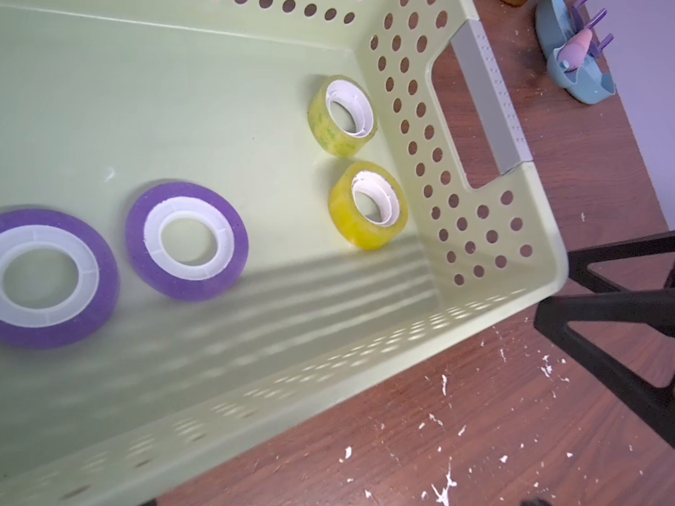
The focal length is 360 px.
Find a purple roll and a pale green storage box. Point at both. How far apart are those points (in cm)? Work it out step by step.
Purple roll: at (17, 232), depth ≈ 14.2 cm
Pale green storage box: at (28, 83), depth ≈ 15.5 cm
Difference across the image ≈ 6.4 cm
Depth difference = 15.5 - 14.2 = 1.3 cm
Straight-line distance = sqrt(difference across the image^2 + depth difference^2) = sqrt(6.4^2 + 1.3^2) = 6.5 cm
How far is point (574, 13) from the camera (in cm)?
46.3
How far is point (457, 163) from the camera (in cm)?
22.4
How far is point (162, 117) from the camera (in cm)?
18.3
